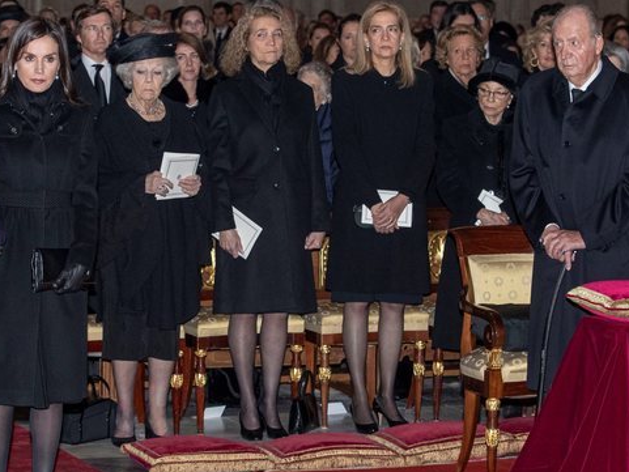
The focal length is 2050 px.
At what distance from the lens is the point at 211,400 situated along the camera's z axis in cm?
933

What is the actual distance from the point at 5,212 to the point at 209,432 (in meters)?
2.48

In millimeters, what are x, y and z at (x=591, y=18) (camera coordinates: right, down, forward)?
(985, -772, 7300)

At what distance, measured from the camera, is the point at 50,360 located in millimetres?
6542

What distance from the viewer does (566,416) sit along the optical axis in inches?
272

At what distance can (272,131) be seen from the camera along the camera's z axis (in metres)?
8.56

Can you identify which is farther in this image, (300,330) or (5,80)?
(300,330)

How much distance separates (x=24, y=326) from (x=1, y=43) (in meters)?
5.84

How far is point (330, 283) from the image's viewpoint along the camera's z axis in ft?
28.8

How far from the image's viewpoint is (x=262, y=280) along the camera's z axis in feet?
28.0

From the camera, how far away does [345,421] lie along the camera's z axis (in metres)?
9.18

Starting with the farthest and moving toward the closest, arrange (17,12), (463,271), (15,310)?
1. (17,12)
2. (463,271)
3. (15,310)

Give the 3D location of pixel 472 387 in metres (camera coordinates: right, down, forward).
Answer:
(0.60, 0.57, 7.75)

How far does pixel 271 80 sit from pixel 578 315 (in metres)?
1.91

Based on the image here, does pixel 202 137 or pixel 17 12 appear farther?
pixel 17 12

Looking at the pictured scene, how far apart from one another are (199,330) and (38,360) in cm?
229

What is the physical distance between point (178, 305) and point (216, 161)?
65cm

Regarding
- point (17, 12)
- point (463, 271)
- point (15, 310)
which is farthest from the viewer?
point (17, 12)

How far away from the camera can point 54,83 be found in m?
6.68

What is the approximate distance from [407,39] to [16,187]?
8.51ft

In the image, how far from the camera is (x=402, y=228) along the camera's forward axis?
28.6ft

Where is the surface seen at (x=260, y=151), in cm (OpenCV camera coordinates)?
(-22, -35, 855)

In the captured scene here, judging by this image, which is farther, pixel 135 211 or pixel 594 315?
pixel 135 211
